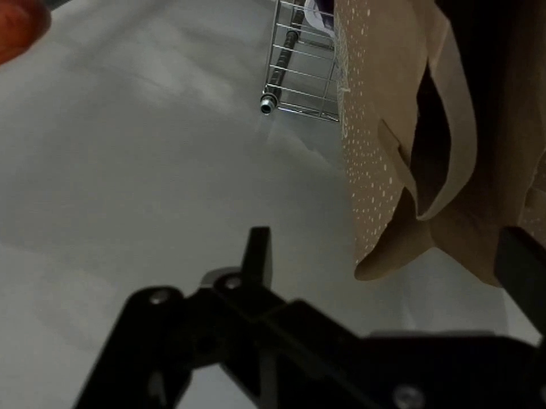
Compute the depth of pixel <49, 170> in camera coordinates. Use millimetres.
600 mm.
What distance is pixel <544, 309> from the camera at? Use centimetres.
12.4 cm.
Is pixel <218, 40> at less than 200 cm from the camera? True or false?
True.
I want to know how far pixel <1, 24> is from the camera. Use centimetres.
14.7 cm.
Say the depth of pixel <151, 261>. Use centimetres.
55.3 cm.
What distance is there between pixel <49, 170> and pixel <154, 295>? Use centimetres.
56.6 cm.
